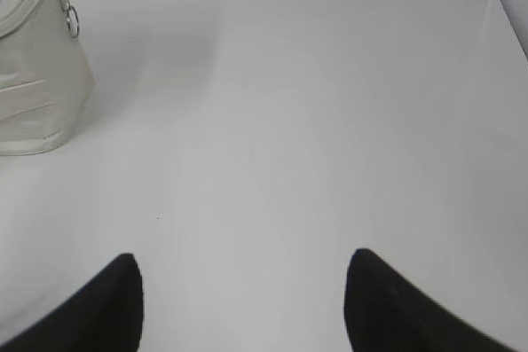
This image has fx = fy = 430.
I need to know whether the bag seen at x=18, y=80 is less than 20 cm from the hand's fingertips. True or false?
False
